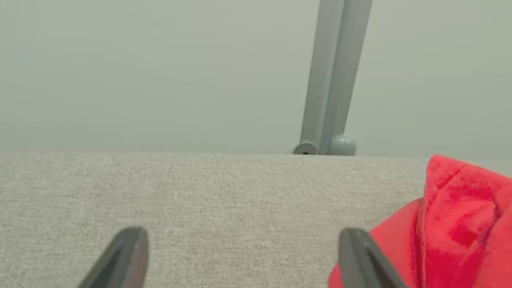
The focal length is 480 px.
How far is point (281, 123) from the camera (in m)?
0.689
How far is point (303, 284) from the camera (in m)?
0.247
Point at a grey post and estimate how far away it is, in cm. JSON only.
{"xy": [337, 17], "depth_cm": 61.5}
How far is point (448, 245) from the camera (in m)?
0.213
